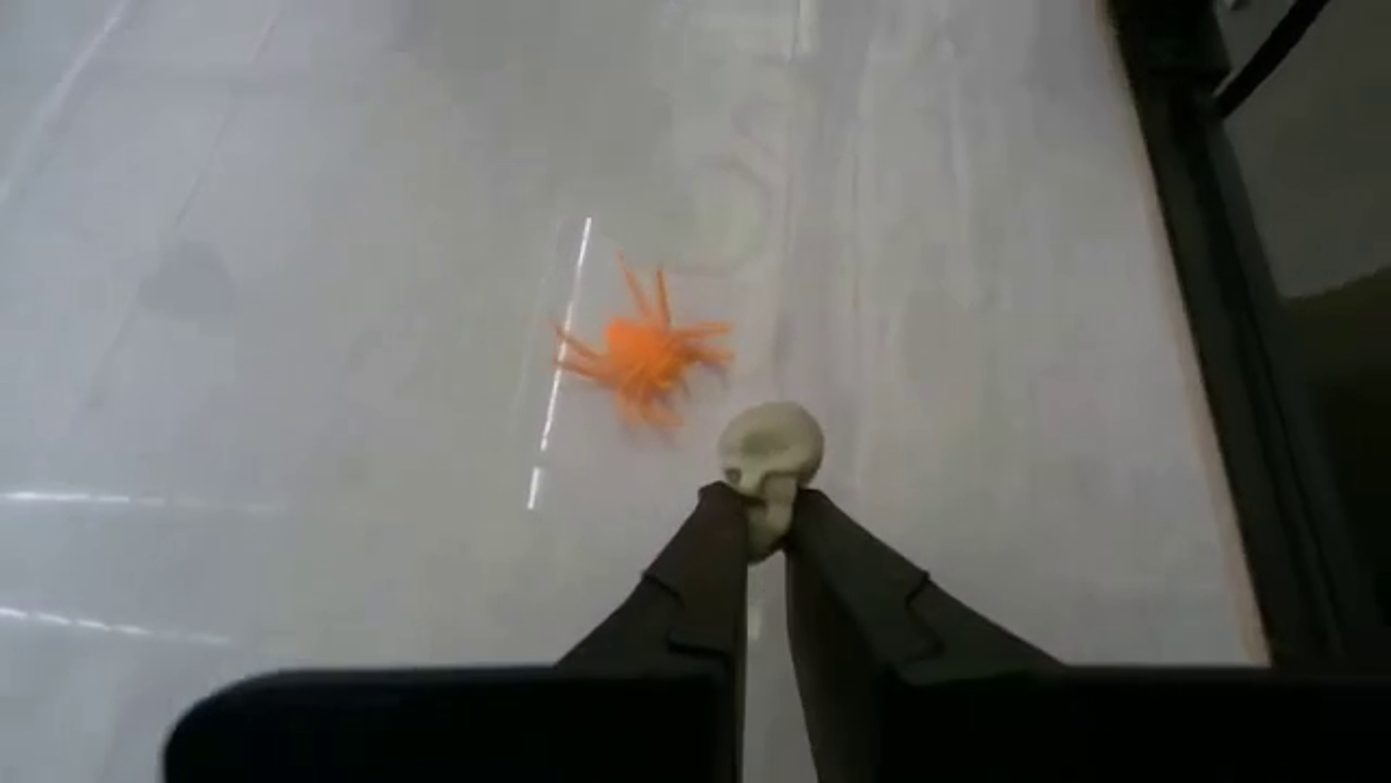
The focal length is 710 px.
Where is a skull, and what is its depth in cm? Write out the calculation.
Pixel: (770, 438)
Edges: (737, 490), (820, 462)
Apparent span = √((820 − 737)² + (490 − 462)²) = 88 px
Actual span ≈ 1.4 cm
Distance from the camera = focal length × actual span ÷ apparent span = 710 × 1.4 ÷ 88 = 11.3 cm
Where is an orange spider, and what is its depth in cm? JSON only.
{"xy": [655, 349], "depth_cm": 14.3}
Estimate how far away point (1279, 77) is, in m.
0.17
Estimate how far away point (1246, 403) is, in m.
0.14
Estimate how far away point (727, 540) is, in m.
0.09
